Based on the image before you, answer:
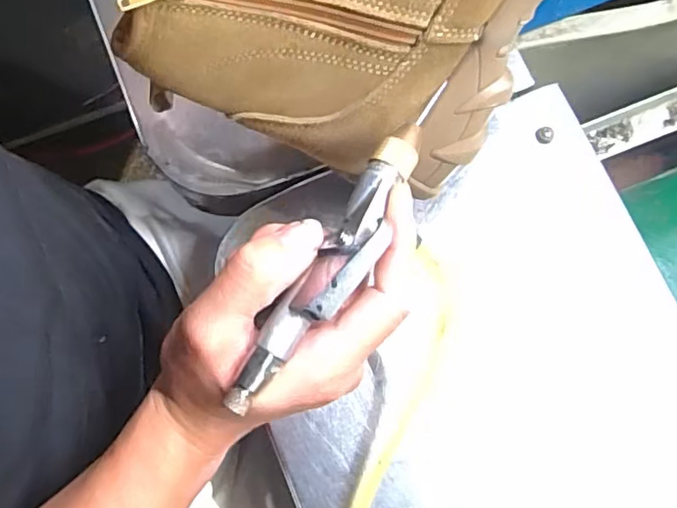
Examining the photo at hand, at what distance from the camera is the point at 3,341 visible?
23.4 cm

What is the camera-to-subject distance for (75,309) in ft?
0.93

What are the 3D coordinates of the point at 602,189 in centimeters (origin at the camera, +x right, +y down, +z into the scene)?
(15.5, -3.8, 33.7)

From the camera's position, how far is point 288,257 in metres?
0.21

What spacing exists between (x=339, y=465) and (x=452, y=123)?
0.18 meters

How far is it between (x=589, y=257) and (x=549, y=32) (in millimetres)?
191

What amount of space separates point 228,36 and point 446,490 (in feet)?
0.82

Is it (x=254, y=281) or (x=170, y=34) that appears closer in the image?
(x=254, y=281)

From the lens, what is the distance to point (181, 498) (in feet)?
0.80

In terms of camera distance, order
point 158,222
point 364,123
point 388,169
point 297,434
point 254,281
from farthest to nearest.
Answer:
point 158,222 > point 297,434 > point 364,123 > point 388,169 > point 254,281

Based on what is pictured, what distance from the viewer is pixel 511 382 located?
0.33 meters

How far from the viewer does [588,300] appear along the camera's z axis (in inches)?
13.02

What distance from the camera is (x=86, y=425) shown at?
275 mm

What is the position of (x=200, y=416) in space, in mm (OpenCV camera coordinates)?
(-56, 66, 232)

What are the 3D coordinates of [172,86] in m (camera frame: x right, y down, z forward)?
(-0.076, -0.076, 0.260)

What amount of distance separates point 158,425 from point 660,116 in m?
0.47

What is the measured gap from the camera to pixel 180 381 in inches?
8.96

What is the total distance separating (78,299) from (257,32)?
0.517 feet

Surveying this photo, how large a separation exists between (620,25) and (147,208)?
0.38 m

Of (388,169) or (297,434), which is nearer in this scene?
(388,169)

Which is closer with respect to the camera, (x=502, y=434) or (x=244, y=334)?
(x=244, y=334)

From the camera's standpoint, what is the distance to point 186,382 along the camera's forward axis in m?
0.23

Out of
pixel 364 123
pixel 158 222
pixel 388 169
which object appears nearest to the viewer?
pixel 388 169
